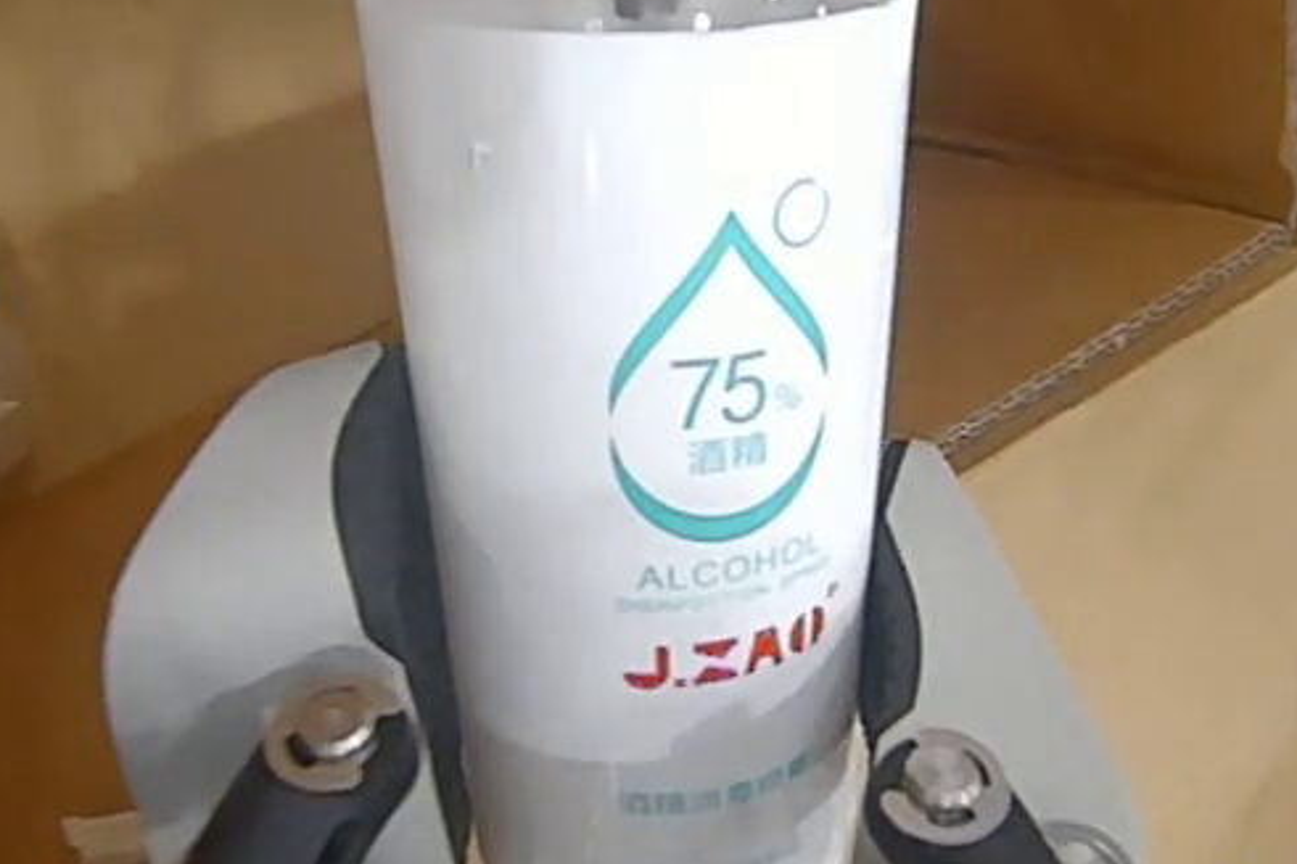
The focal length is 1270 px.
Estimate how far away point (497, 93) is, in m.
0.084
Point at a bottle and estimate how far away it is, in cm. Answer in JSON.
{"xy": [632, 25], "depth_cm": 8.1}
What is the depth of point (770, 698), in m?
0.110
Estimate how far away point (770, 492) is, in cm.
10.0
